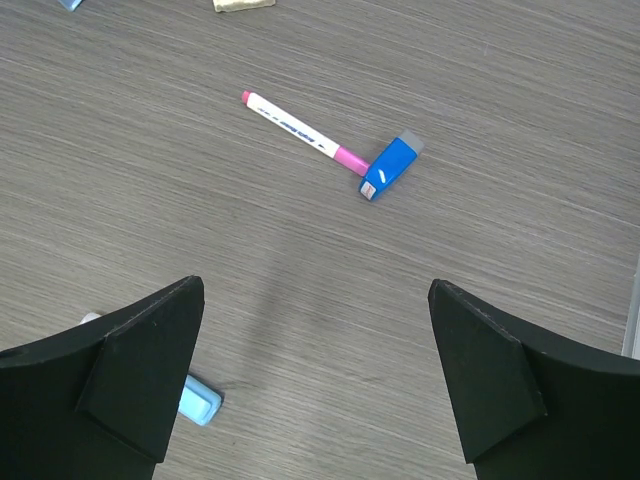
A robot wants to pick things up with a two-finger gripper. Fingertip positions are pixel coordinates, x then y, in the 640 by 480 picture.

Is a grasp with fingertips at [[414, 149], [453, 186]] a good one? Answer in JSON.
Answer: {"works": false, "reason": "finger_hits_object"}

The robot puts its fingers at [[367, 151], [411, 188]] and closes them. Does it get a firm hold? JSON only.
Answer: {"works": true}

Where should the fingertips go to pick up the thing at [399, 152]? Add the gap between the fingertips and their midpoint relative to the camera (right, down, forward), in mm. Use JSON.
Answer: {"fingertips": [[366, 155], [405, 192]], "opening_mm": 44, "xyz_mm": [52, -53, 316]}

